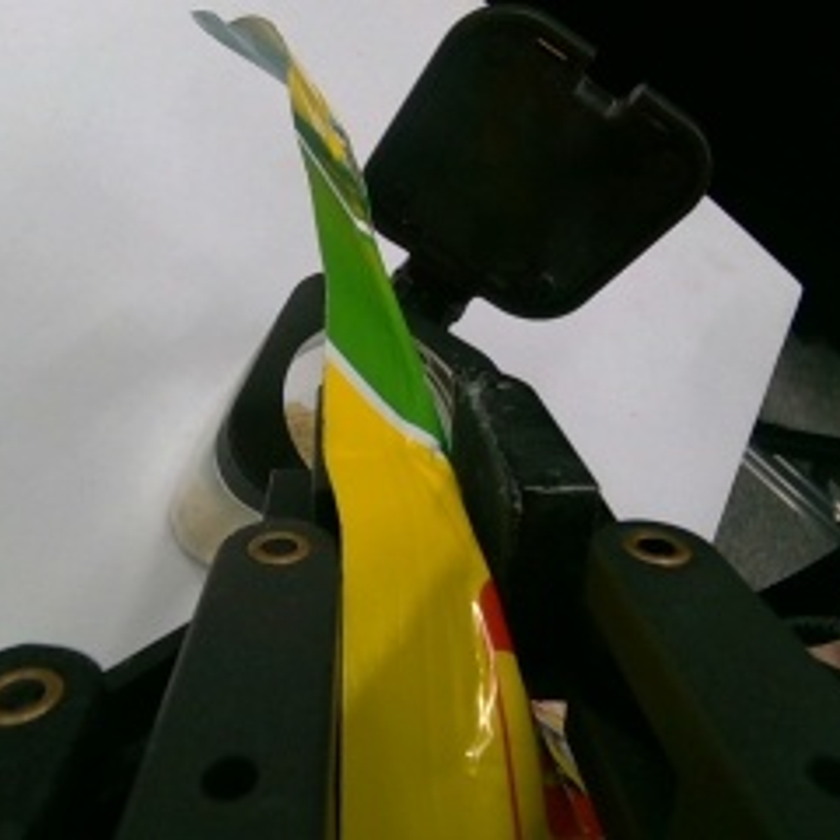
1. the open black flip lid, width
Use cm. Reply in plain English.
The width across the open black flip lid works out to 7.2 cm.
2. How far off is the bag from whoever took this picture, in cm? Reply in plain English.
Measured from the camera, the bag is 8.2 cm away.
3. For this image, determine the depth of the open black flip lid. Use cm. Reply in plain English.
In this image, the depth of the open black flip lid is roughly 19.1 cm.
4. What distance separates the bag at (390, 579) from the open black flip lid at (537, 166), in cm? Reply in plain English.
The 3D distance between the bag and the open black flip lid comes to 14.3 cm.
